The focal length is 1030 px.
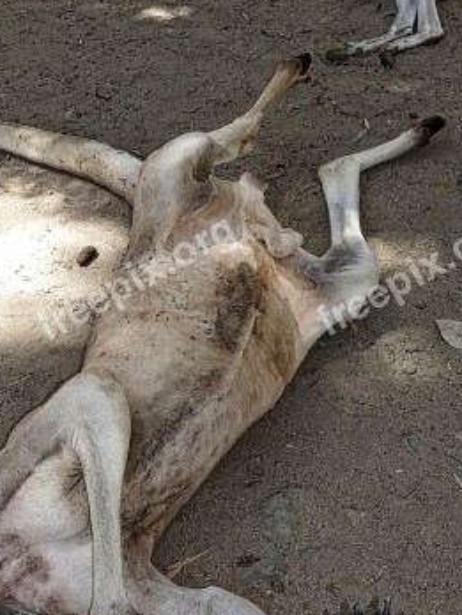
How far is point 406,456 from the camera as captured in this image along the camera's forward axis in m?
3.15

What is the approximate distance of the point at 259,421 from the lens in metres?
3.32

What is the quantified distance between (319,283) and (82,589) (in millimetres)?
1469

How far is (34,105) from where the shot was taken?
4988mm

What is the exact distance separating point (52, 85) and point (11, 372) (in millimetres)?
2087

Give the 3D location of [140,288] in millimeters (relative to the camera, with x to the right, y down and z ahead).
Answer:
(-297, -61, 3365)

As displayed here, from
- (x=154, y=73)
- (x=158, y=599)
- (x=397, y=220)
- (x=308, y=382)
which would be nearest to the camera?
(x=158, y=599)

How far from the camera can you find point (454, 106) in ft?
15.4

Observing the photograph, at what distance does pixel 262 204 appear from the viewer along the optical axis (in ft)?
12.4

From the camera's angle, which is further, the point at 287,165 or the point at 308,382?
the point at 287,165

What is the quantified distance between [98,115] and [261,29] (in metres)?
1.19

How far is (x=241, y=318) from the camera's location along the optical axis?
3235 mm

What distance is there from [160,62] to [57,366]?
7.42 feet

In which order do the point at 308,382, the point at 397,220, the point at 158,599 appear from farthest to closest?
1. the point at 397,220
2. the point at 308,382
3. the point at 158,599

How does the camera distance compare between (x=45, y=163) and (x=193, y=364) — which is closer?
(x=193, y=364)

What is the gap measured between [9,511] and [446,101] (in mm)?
2950

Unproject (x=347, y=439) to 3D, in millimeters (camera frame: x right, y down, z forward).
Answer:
(364, 413, 3220)

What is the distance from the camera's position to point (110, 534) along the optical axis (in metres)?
2.59

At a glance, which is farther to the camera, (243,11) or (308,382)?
(243,11)

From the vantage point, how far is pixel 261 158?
14.9 ft

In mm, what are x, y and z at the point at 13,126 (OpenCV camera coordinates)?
(-968, -806, 4537)

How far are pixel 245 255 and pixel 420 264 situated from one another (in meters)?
0.76

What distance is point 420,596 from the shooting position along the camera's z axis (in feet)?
9.05
